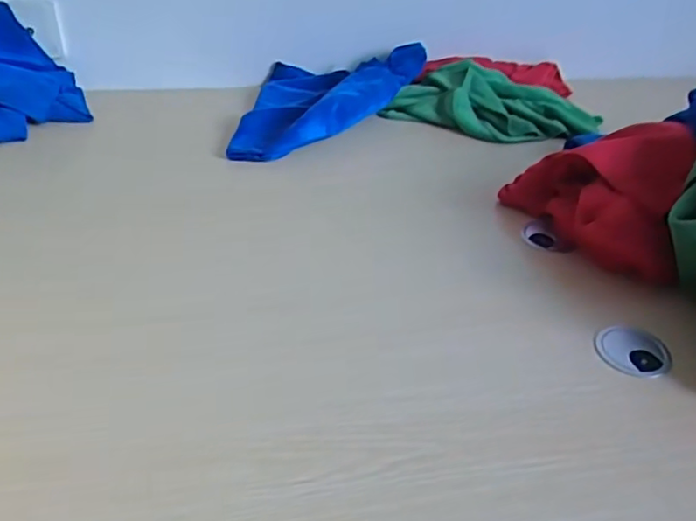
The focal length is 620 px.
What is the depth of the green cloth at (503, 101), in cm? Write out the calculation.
Endpoints: (404, 87), (597, 131)
True span ≈ 33.3 cm
Span in the image = √((597 - 404)² + (131 - 87)²) = 198 px
Depth = focal length × true span / span in the image = 620 × 33.3 / 198 = 104.3 cm
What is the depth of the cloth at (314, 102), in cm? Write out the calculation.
Endpoints: (227, 145), (427, 60)
True span ≈ 35.4 cm
Span in the image = √((427 - 227)² + (145 - 60)²) = 217 px
Depth = focal length × true span / span in the image = 620 × 35.4 / 217 = 101.1 cm
